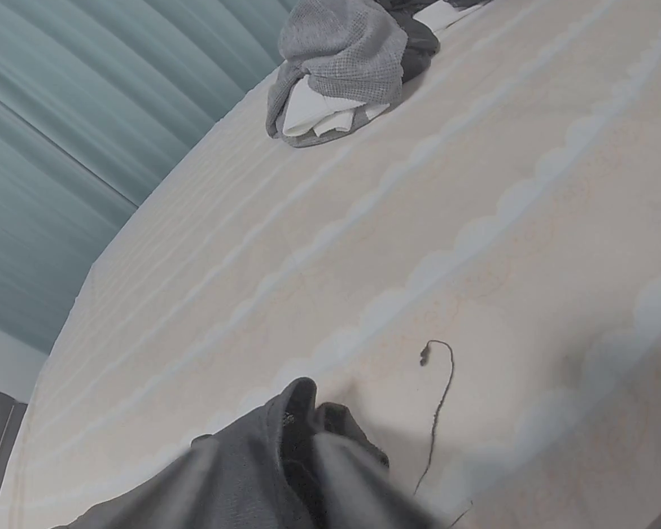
Using depth, how far is the spot at (331, 192) from the spot at (401, 359)?
1. 7 cm
2. 66 cm
3. 31 cm
4. 14 cm

4

Using depth, how far is the spot at (279, 218) from the spot at (178, 53)?
1. 63 cm
2. 131 cm
3. 30 cm

2

Using depth, how far is the spot at (438, 484) from the spot at (114, 340)?
1. 42 cm
2. 21 cm
3. 84 cm

1

Which sits closer to the camera, the spot at (279, 218) or the spot at (401, 359), in this frame?
1. the spot at (401, 359)
2. the spot at (279, 218)

1

how far away is the spot at (178, 53) from the camera in this shot
1. 69 cm
2. 149 cm
3. 47 cm
4. 101 cm

4

distance from camera to the spot at (331, 192)?
1. 44 cm
2. 23 cm
3. 6 cm
4. 12 cm

2

The spot at (114, 340) nearer to the lens than the spot at (438, 484)?
1. No
2. Yes

1

